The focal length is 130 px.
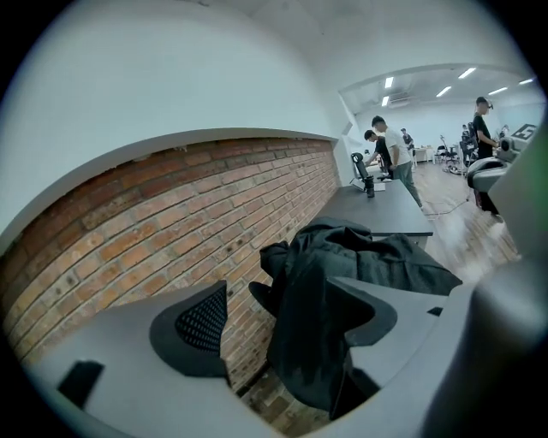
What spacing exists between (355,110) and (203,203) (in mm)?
5501

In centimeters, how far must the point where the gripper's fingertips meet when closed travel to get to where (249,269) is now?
55.5

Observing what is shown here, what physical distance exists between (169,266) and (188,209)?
222 mm

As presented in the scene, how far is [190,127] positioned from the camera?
31.2 centimetres

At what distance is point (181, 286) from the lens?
390 millimetres

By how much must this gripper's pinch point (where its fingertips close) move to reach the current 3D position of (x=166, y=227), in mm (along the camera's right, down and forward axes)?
(-385, -23, 264)

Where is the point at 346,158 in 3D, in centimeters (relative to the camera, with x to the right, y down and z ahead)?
(101.0, -84.4, 159.4)

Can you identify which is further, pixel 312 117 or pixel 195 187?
pixel 312 117

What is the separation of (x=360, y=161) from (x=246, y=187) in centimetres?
186.8

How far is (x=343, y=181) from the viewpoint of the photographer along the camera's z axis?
172.8 cm

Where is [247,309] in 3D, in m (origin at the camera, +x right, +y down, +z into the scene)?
(-0.138, 0.471, 0.580)

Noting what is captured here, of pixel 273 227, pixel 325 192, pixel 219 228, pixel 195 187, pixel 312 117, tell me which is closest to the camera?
pixel 195 187

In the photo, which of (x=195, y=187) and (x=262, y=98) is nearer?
(x=195, y=187)

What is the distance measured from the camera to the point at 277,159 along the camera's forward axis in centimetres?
79.4

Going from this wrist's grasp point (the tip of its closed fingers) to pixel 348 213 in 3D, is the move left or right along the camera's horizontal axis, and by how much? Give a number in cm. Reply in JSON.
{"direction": "right", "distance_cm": 56.3}

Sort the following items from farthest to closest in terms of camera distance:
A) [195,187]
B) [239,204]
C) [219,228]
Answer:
[239,204] > [219,228] > [195,187]

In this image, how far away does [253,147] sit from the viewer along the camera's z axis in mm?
654

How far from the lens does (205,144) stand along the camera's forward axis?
472mm

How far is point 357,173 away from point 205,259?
2.188m

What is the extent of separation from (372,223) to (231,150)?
89.5cm

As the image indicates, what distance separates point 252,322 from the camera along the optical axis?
58.7cm

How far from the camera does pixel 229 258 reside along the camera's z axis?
54.1 cm

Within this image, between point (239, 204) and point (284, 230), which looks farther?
point (284, 230)

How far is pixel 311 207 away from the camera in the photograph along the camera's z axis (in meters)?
1.064

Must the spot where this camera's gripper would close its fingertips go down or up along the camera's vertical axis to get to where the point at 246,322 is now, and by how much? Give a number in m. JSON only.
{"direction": "down", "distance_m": 0.499}

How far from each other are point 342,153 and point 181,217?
1969 millimetres

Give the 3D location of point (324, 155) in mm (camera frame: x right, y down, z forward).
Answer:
(592, -747, 1382)
